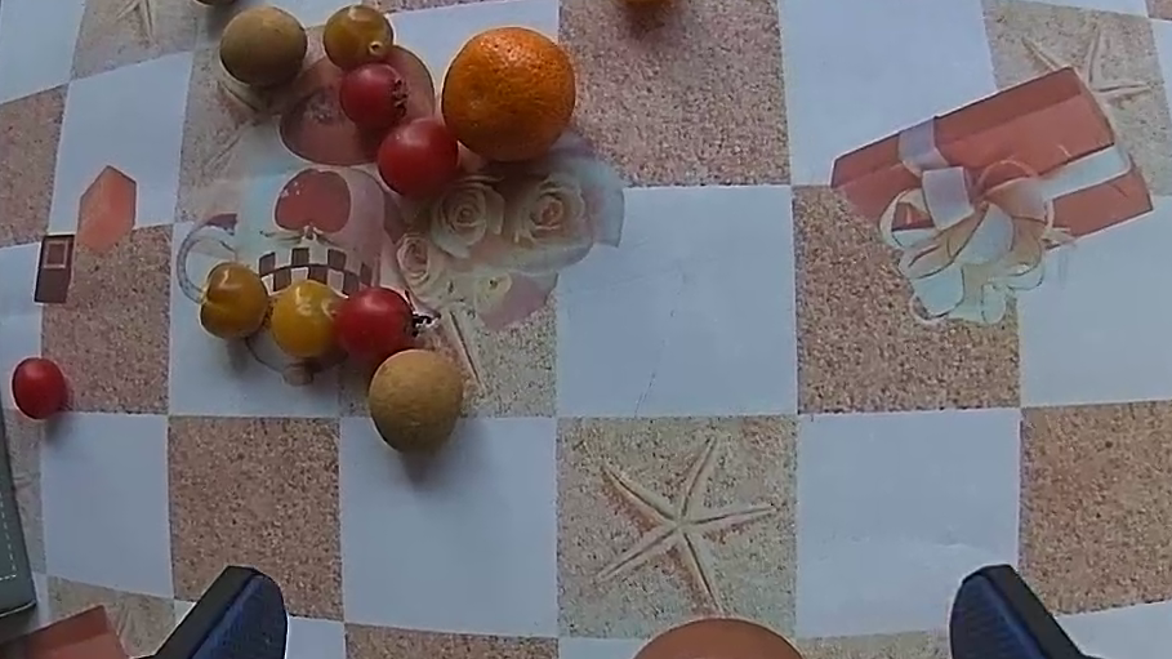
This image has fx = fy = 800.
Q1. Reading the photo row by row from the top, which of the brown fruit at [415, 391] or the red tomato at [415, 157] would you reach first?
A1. the red tomato

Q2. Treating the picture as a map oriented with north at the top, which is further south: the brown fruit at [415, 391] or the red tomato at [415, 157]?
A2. the brown fruit

